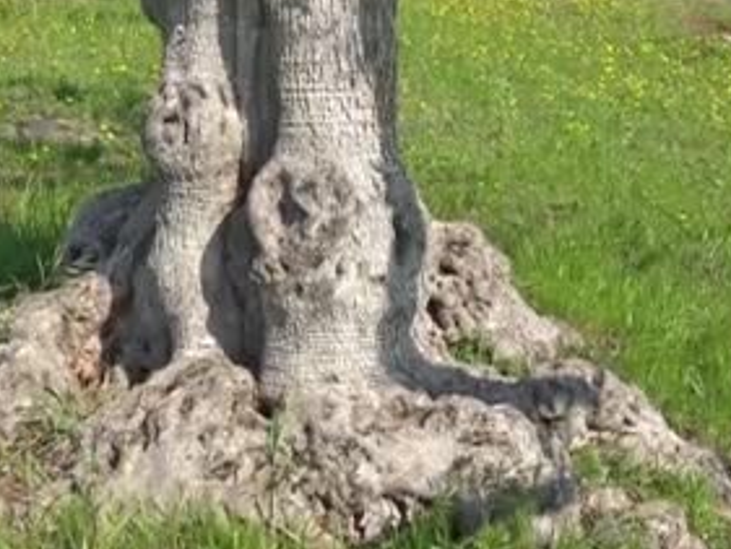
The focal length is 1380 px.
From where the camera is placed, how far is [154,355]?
4596mm

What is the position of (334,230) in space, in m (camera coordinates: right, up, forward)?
(-0.09, 0.13, 4.17)

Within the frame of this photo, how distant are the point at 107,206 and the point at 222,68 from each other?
105 centimetres

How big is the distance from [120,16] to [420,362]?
1103 cm

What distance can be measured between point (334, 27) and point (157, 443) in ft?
4.50

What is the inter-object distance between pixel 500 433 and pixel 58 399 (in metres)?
1.45

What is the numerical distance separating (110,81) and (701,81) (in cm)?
587

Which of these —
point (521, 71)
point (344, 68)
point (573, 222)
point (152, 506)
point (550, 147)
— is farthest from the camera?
point (521, 71)

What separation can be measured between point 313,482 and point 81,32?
1079 cm

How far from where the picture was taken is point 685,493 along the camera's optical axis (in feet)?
13.6

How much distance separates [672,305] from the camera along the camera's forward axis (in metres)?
6.18

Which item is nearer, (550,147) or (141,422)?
(141,422)

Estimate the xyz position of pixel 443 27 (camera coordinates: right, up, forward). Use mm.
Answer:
(871, 2769, 15485)

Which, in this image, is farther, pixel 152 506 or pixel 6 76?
pixel 6 76

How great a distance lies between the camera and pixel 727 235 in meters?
7.76

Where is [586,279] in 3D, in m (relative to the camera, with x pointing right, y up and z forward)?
(1.02, -0.02, 6.44)

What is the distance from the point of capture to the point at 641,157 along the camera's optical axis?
996cm

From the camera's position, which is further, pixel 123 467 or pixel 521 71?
pixel 521 71

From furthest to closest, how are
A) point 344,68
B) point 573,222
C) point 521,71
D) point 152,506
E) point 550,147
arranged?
point 521,71, point 550,147, point 573,222, point 344,68, point 152,506

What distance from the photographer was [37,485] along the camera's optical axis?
3834 millimetres

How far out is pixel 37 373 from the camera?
170 inches

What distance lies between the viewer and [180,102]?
4396 millimetres

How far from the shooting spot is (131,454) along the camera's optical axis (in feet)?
12.5
